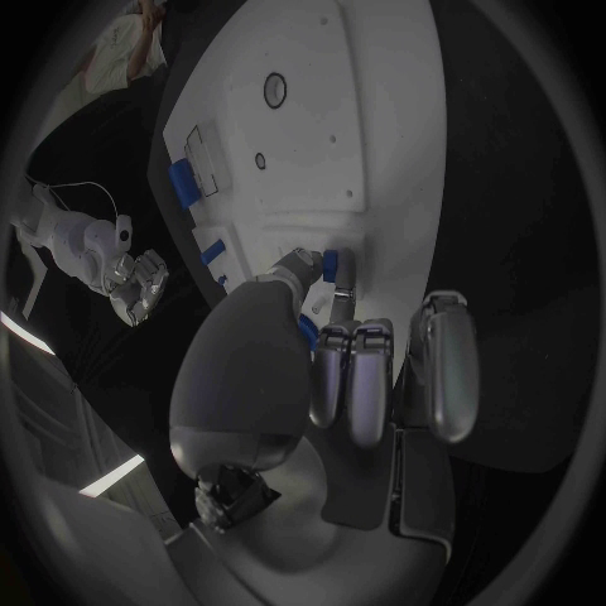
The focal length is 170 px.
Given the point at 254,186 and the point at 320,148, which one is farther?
the point at 254,186

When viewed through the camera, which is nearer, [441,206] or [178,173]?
[441,206]

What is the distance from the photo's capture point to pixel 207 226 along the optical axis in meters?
0.244

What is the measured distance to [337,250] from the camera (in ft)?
0.443

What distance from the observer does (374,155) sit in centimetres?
8.7

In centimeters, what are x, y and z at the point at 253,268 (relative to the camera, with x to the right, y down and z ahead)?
(-7.9, -4.4, 24.7)

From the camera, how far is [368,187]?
0.101m

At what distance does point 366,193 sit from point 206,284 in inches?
20.67

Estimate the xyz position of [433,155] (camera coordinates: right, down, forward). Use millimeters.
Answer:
(72, -67, 66)

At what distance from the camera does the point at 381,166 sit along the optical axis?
8.8 centimetres

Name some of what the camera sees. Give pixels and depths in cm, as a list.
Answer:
- small blue plastic peg (328, 265): 13.4 cm

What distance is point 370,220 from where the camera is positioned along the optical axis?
113 millimetres

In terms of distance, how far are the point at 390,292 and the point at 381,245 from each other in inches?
1.39

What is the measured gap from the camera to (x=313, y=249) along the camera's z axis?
148mm

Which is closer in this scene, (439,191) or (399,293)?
(439,191)

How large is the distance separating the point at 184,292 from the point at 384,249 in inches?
50.31

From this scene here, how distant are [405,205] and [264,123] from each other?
4.52 inches

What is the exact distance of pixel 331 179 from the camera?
0.104m
